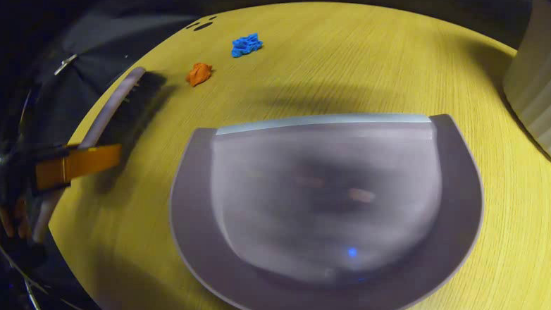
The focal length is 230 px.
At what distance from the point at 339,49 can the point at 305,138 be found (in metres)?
0.201

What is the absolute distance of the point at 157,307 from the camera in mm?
147

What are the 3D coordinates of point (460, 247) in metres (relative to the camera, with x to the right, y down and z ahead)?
(0.093, 0.050, 0.076)

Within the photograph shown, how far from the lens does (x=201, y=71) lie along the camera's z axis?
0.291m

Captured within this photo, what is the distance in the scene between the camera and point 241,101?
0.253m

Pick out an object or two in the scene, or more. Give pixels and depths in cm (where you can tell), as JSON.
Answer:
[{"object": "dustpan", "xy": [325, 208], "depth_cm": 14.0}, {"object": "desktop", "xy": [542, 258]}]

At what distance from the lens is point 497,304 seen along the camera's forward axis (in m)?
0.067

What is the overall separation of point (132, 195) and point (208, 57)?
0.902ft

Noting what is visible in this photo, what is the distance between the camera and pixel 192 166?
16.2 cm

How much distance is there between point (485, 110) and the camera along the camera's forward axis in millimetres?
168

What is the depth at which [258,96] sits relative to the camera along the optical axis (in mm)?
251

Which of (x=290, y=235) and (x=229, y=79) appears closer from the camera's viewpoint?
(x=290, y=235)

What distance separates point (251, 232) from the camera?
0.470 feet

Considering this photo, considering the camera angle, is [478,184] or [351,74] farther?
[351,74]

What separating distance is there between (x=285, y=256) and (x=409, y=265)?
78mm

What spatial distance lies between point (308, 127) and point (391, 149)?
63 millimetres

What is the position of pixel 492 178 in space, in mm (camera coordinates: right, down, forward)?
(184, 11, 127)

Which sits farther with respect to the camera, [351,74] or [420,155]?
[351,74]
